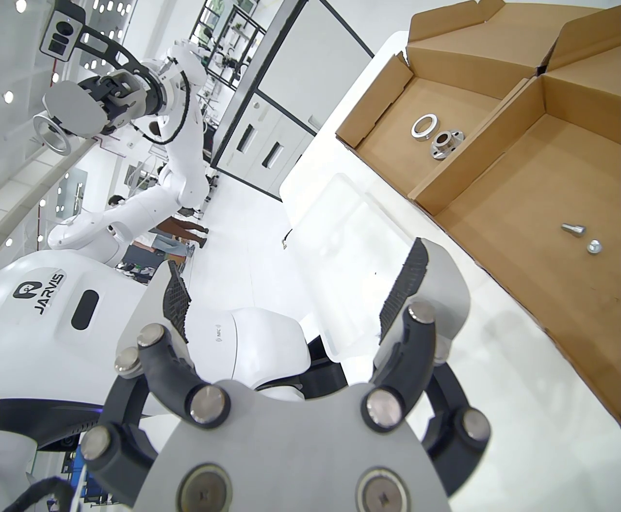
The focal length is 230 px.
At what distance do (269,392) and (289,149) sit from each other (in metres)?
0.924

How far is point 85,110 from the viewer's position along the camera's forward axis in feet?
0.801

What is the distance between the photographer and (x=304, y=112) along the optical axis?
0.950m

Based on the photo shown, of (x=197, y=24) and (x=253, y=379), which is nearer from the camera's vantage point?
(x=253, y=379)

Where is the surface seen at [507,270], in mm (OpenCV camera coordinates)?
(267, 28, 273)

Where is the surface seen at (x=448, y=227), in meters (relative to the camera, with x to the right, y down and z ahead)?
(0.235, -0.032, 0.348)

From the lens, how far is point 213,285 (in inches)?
131.63

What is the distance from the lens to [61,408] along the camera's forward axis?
28.0 centimetres

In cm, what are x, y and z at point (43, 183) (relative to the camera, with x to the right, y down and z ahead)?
(-507.9, -131.2, 444.8)

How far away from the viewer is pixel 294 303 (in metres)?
1.792

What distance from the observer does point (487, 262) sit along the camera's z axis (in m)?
0.294

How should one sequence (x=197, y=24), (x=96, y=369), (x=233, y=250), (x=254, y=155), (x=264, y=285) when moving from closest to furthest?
(x=96, y=369) < (x=254, y=155) < (x=264, y=285) < (x=233, y=250) < (x=197, y=24)

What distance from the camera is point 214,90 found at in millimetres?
3826

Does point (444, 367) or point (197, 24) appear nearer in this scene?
point (444, 367)

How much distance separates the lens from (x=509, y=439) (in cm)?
22.4

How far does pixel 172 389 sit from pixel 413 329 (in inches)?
2.80

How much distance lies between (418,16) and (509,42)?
0.738 ft

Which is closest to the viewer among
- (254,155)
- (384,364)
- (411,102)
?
(384,364)

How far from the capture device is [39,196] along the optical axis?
14.389 ft

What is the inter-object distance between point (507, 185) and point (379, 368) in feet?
1.219

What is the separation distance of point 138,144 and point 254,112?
5.929m

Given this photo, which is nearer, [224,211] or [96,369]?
[96,369]

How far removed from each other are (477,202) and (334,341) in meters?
0.310
